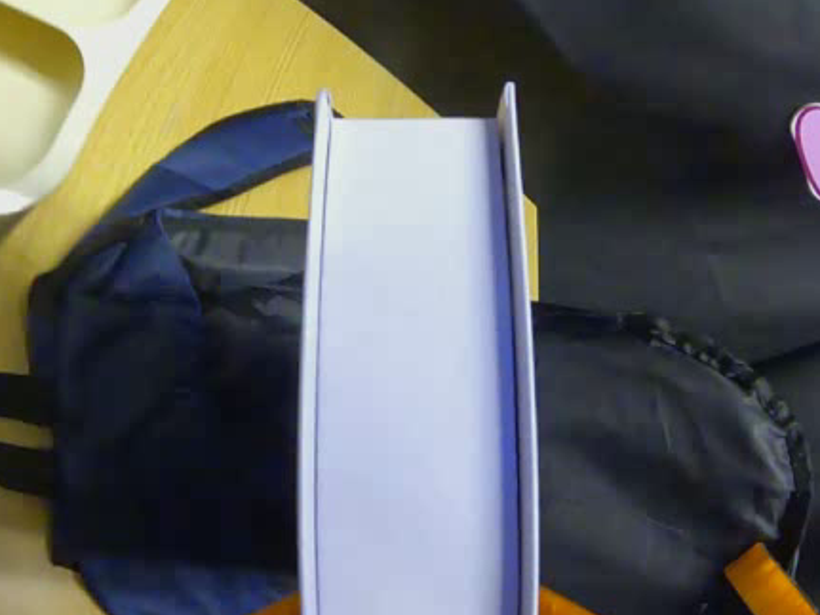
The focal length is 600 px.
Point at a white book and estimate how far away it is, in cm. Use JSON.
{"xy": [411, 482], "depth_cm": 9.5}
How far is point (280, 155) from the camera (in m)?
0.393
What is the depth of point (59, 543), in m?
0.239
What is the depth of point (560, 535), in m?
0.281
